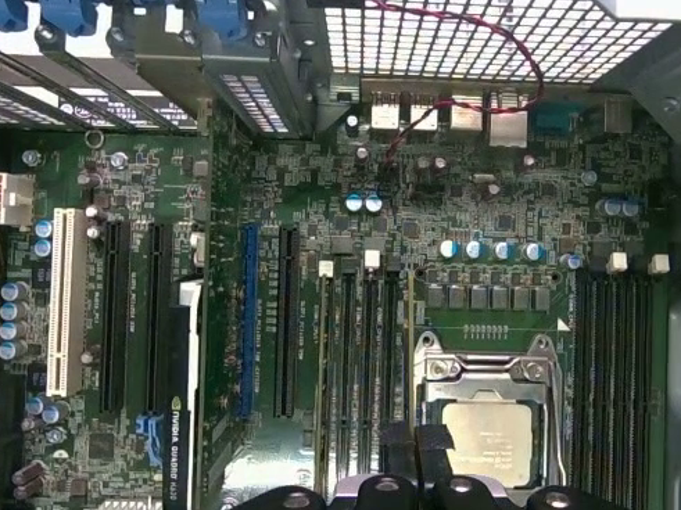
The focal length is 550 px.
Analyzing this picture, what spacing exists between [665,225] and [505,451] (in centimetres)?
13.6

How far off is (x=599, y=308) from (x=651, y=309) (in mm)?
25

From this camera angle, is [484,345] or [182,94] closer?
[182,94]

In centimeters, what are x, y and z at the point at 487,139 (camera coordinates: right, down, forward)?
(6.5, -5.1, 23.7)

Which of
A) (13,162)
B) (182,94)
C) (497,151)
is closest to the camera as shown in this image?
(182,94)

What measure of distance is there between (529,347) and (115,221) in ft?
0.670

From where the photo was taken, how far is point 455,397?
10.16 inches

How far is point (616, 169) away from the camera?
0.262 m

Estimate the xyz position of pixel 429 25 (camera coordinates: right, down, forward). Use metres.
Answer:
(0.029, -0.075, 0.175)

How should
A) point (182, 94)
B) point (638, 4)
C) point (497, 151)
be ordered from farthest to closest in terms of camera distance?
point (497, 151) → point (182, 94) → point (638, 4)

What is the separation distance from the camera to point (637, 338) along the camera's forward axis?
26.0 cm

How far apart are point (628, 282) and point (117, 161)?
9.97 inches

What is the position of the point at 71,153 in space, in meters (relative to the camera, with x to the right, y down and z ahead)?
(-0.129, -0.049, 0.271)

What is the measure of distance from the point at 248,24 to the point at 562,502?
14.1 cm

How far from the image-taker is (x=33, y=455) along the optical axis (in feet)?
0.892

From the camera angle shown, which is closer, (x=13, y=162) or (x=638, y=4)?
(x=638, y=4)

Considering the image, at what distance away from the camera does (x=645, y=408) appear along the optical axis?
25.8 cm

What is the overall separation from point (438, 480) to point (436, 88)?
16.9cm

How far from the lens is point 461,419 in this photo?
0.257m

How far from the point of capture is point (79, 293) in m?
0.264

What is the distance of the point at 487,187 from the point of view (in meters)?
0.255

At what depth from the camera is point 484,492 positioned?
11.0cm

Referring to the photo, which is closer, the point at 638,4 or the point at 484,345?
the point at 638,4
